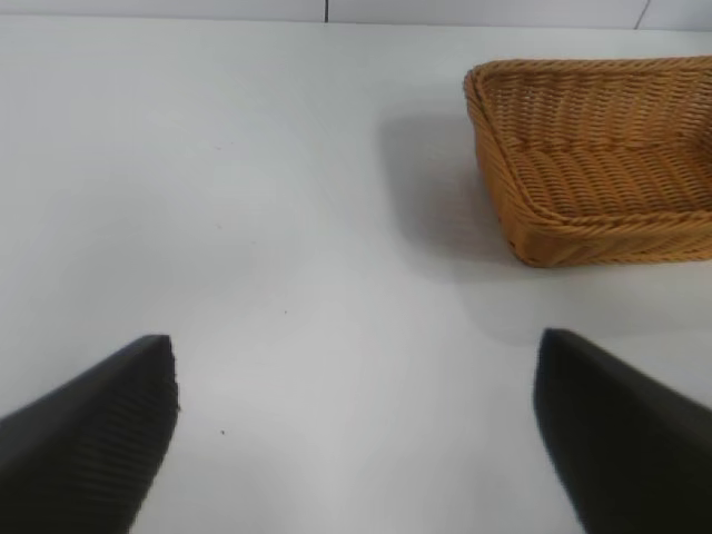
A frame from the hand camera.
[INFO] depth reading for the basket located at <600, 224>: 378 mm
